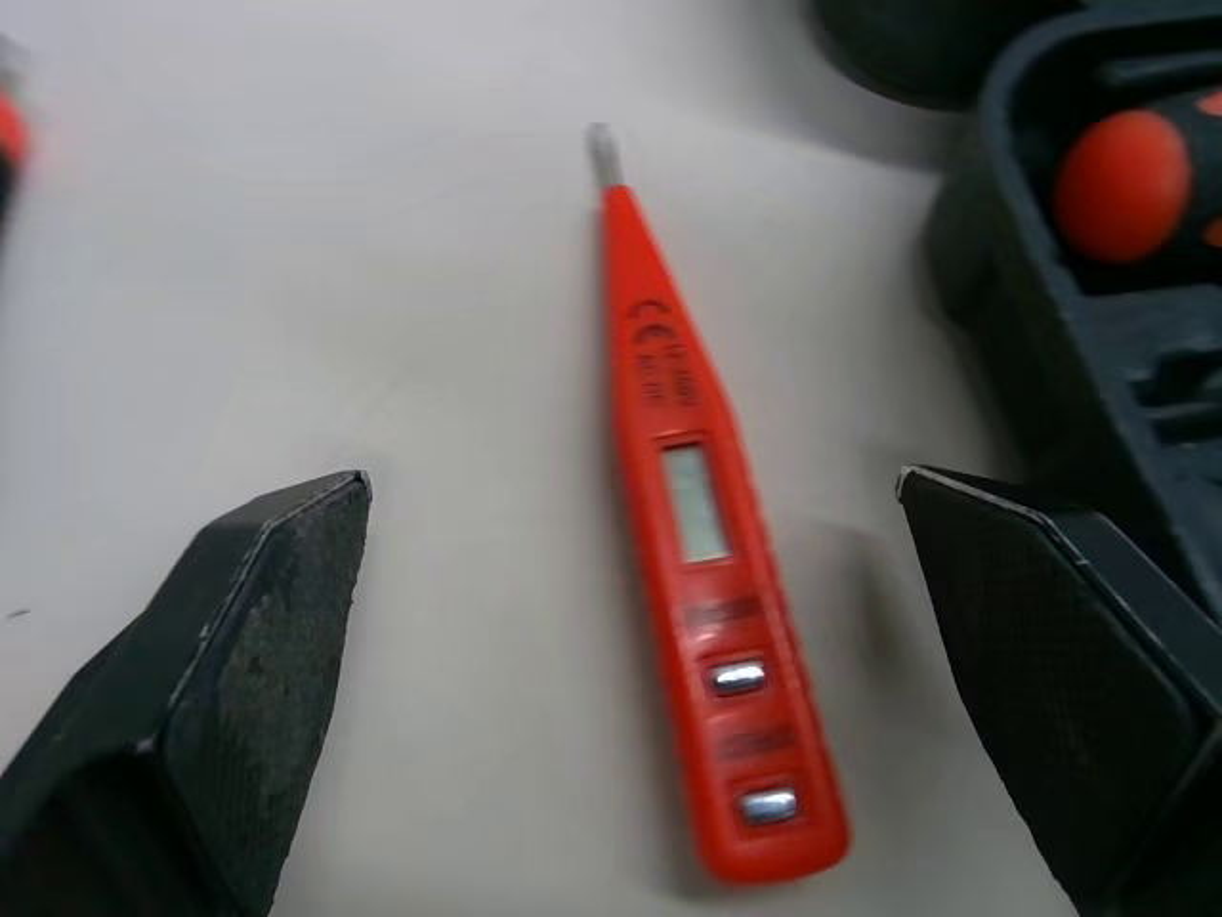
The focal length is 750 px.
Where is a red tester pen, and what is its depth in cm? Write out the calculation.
Position in the image: (695, 516)
Opposite edges: (630, 519), (752, 487)
Span in pixels = √((752 - 630)² + (519 - 487)²) = 126 px
Real span ≈ 1.7 cm
Distance from the camera = focal length · real span / span in pixels = 750 · 1.7 / 126 = 10.1 cm
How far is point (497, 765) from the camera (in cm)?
9.3
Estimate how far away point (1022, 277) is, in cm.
10.0
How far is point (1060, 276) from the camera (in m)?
0.096
